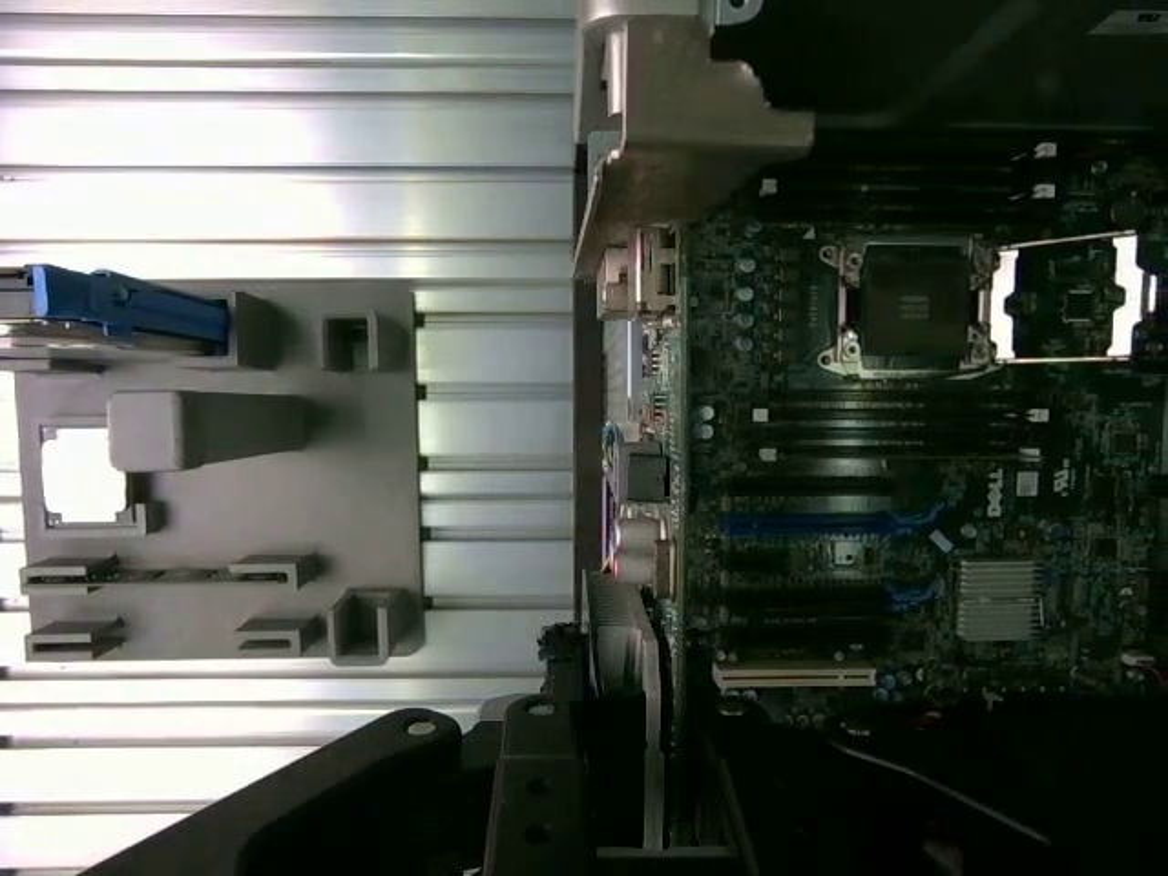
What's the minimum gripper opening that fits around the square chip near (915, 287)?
60 millimetres.

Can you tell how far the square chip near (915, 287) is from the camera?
379 millimetres.

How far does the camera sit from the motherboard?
383 millimetres.

